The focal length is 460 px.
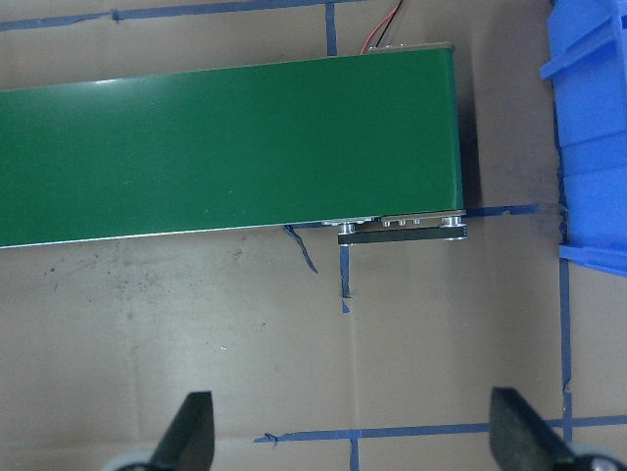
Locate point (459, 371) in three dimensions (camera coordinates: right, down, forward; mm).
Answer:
(159, 150, 503)

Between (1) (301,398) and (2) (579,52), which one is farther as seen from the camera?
(1) (301,398)

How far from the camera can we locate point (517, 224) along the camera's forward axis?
49.2cm

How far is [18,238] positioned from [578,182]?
21.79 inches

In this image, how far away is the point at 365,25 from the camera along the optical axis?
1.599 ft

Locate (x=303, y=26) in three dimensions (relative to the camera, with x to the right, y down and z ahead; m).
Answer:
(-0.013, -0.225, 0.490)

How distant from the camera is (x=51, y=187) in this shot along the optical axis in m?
0.436

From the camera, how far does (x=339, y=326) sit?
0.505m

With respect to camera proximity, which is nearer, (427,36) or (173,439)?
(173,439)

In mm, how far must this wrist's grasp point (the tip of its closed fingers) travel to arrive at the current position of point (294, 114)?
316

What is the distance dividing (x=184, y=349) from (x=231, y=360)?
0.179 ft

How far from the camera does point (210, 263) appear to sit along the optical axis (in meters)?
0.507

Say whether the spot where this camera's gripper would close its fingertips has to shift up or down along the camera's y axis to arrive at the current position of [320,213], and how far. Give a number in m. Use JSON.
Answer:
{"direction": "up", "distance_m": 0.078}

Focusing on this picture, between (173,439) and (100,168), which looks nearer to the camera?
(173,439)

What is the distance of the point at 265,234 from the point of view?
0.503m

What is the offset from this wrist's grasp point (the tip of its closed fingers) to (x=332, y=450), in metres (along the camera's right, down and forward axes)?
(0.007, 0.184, 0.352)

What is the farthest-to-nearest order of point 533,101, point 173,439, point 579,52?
point 533,101 → point 579,52 → point 173,439

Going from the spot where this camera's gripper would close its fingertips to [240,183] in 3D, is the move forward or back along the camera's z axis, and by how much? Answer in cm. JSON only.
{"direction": "forward", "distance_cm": 26.9}

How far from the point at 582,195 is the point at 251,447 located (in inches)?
17.42

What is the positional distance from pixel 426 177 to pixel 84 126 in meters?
0.326

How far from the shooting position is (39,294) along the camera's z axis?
515 mm

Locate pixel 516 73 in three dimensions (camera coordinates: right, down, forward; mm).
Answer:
(214, -173, 484)

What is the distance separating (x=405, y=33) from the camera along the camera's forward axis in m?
0.486

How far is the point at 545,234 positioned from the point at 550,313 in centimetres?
8.7

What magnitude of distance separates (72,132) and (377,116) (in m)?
0.289

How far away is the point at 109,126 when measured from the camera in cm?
43.2

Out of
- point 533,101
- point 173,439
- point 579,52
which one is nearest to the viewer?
point 173,439
